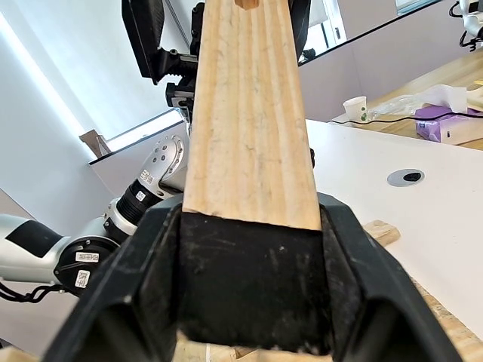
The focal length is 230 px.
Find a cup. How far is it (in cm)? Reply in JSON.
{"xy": [356, 105], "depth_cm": 77.7}
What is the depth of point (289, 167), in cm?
7.9
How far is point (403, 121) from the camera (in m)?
0.666
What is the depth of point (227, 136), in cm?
8.3
